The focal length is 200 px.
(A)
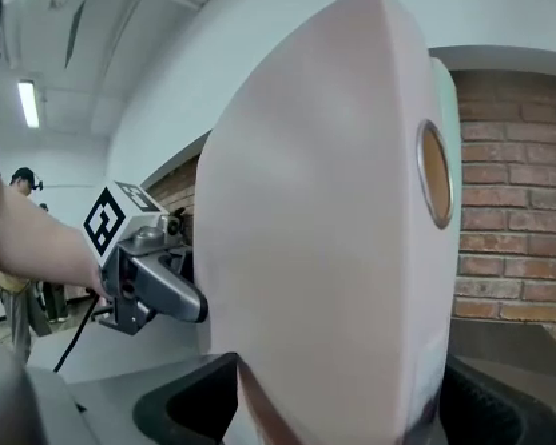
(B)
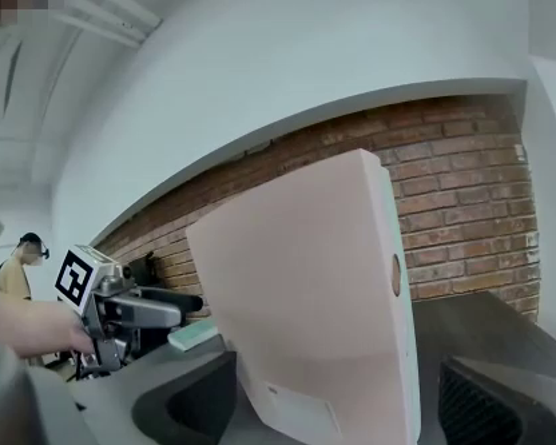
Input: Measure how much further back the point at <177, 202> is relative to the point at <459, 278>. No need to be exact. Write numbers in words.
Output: Sixty-three centimetres.
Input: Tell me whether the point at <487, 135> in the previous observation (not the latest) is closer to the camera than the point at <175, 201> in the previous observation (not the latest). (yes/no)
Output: Yes.
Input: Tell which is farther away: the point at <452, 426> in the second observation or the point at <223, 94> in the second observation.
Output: The point at <223, 94> in the second observation.
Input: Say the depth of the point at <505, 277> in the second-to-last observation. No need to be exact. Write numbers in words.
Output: Twenty-seven centimetres.
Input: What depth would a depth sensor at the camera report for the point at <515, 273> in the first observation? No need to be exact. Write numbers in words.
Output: Twenty-six centimetres.
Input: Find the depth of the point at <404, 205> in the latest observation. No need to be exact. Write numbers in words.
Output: Fifty-six centimetres.
